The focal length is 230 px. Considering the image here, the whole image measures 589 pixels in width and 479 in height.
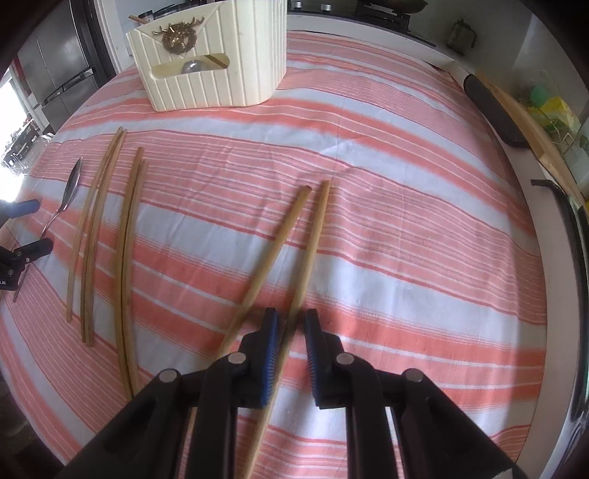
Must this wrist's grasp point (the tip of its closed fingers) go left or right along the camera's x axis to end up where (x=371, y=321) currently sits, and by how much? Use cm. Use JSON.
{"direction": "right", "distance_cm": 4.6}

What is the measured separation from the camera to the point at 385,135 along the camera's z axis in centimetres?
18.4

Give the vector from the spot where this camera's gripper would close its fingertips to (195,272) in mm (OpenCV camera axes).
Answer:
(-61, -26, 4)

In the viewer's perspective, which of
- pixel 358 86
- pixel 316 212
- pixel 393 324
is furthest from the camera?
pixel 358 86

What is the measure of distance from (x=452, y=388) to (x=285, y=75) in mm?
373

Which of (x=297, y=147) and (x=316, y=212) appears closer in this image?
(x=316, y=212)

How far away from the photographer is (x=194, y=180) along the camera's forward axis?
15.9 cm

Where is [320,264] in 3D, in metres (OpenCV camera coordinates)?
(0.018, 0.006, 0.136)

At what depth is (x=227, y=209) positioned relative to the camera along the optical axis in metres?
0.150

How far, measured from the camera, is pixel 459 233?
0.148 meters

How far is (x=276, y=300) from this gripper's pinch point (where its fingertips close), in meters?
0.014

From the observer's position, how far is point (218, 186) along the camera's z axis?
0.157m

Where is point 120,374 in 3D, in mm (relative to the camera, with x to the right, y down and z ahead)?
(-114, 81, 103)

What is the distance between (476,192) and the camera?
168 mm

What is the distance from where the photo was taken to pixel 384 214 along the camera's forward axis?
0.151m

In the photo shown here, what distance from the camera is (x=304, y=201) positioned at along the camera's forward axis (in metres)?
0.153

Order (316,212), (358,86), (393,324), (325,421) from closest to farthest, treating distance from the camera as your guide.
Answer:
(325,421), (393,324), (316,212), (358,86)

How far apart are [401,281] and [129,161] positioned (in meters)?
0.260

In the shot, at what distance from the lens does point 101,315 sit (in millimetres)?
117

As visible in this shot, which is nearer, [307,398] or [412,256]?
[307,398]

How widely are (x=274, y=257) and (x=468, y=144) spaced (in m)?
0.290

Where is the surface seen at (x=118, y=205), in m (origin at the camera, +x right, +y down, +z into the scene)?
(-0.149, -0.043, 0.150)

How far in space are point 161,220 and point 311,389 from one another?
15.0cm

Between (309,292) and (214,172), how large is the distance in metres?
0.116

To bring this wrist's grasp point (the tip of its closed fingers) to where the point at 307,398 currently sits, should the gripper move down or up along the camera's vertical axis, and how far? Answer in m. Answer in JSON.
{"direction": "down", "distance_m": 0.042}

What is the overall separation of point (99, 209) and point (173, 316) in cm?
13.0

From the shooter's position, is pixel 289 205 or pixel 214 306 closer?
pixel 214 306
